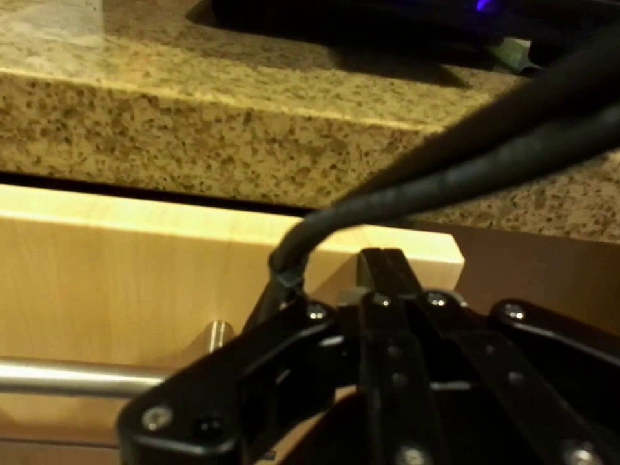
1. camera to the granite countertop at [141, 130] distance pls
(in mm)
168
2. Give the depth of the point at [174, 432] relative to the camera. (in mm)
82
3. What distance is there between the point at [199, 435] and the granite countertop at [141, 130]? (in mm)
118
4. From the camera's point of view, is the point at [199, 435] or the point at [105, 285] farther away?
point at [105, 285]
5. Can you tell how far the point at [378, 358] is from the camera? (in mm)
96
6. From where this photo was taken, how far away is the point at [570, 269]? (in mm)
253
